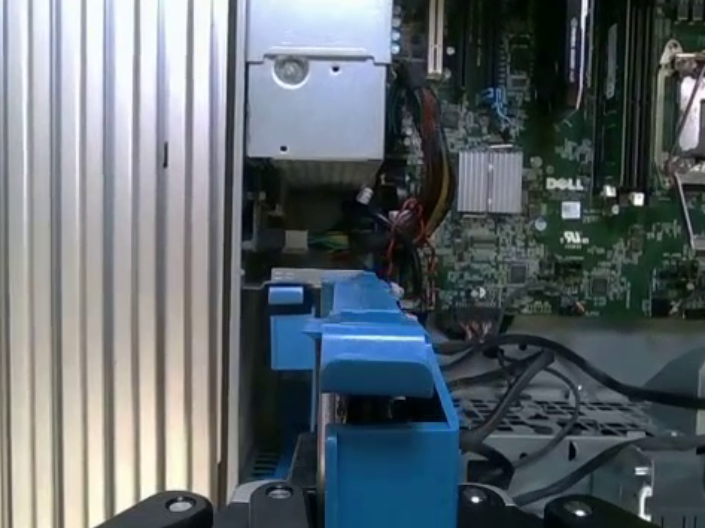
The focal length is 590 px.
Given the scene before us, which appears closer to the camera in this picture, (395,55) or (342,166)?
(342,166)

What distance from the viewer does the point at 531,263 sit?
0.424m

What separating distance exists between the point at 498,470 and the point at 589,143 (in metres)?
0.233

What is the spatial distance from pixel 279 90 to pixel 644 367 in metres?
0.340

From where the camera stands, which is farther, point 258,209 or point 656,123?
point 656,123

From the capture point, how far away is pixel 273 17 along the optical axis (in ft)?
0.870

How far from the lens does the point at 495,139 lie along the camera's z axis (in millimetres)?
420

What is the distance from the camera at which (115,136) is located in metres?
0.425

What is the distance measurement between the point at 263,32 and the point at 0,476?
0.377 m

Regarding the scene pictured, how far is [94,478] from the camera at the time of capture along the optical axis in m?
0.424

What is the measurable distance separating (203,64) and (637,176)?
1.034ft

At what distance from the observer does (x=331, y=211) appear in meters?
0.408

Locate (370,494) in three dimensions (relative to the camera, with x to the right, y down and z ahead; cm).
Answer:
(0.3, 4.0, 10.1)

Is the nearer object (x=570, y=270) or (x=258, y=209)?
(x=258, y=209)

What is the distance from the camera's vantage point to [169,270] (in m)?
0.429

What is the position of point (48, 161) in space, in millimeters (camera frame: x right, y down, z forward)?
(-223, -75, 420)

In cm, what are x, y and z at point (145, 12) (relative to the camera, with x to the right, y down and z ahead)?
(-15.2, -18.4, 42.6)

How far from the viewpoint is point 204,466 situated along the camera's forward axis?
431 millimetres

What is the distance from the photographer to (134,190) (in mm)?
426

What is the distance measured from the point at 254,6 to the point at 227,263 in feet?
0.380

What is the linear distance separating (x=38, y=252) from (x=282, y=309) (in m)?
0.245
